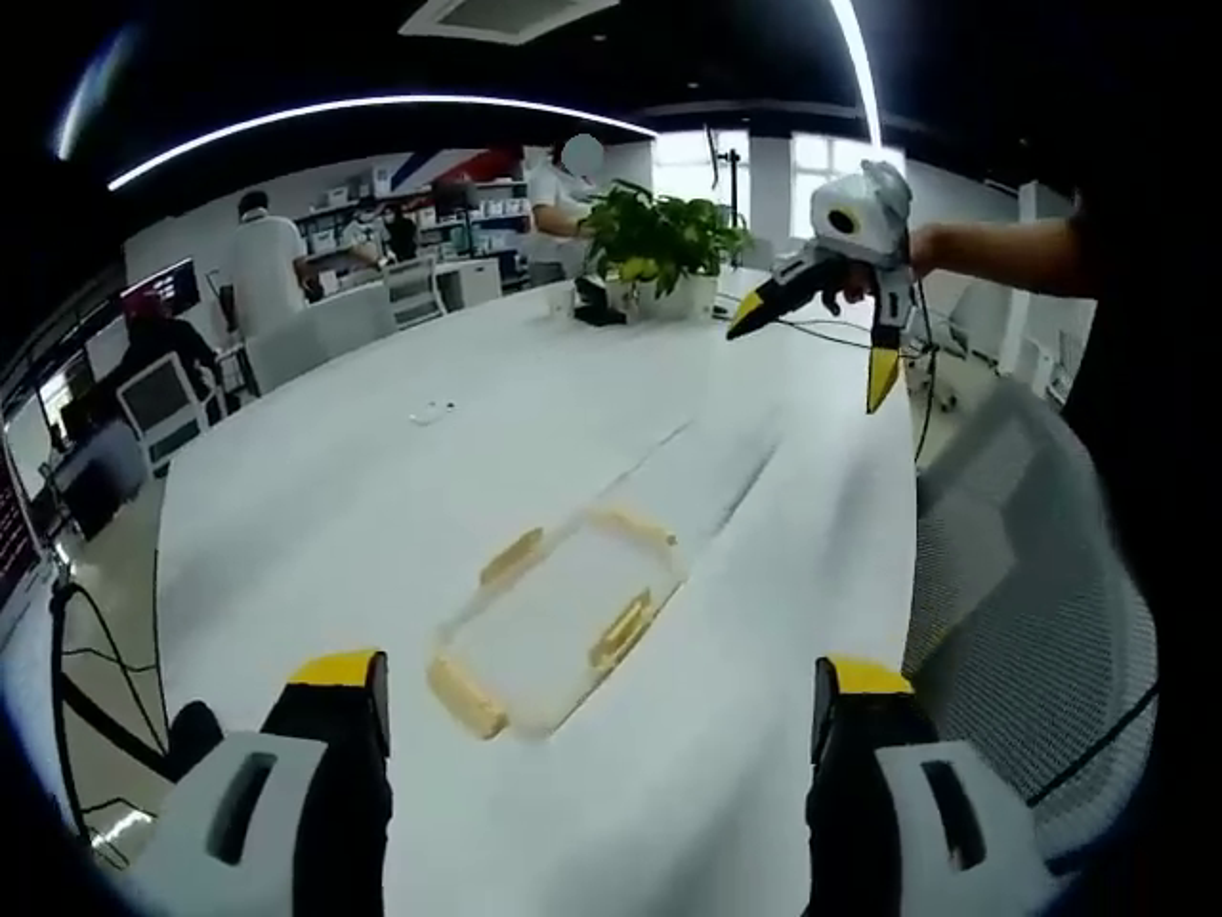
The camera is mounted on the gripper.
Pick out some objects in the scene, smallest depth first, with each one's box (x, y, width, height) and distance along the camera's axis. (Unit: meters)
- green potted plant: [584, 180, 166, 137], 0.763 m
- white cup: [544, 283, 31, 34], 0.870 m
- white office chair: [306, 283, 91, 76], 0.896 m
- white office chair: [384, 256, 63, 73], 2.809 m
- computer monitor: [432, 181, 45, 39], 3.469 m

